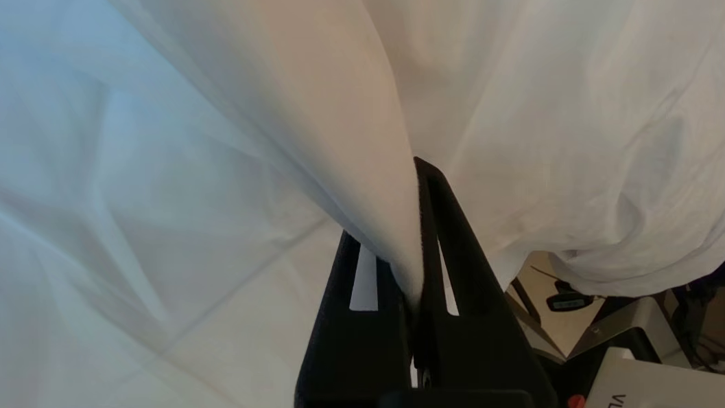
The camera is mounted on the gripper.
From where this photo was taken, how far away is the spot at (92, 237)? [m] 0.158
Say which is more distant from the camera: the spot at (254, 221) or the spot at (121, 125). spot at (254, 221)
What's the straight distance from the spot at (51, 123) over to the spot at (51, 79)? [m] 0.016
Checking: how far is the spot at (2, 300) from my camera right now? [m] 0.142
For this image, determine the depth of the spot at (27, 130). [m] 0.153
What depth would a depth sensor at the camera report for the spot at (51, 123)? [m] 0.157
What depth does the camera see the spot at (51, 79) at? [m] 0.158
